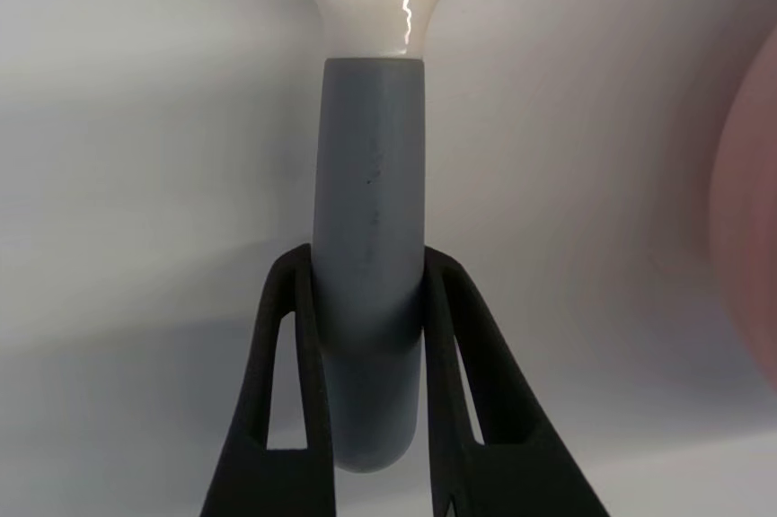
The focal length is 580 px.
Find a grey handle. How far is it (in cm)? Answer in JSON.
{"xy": [372, 130], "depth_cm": 10.5}
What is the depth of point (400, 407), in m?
0.123
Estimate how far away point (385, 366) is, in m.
0.118
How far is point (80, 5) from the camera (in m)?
0.122
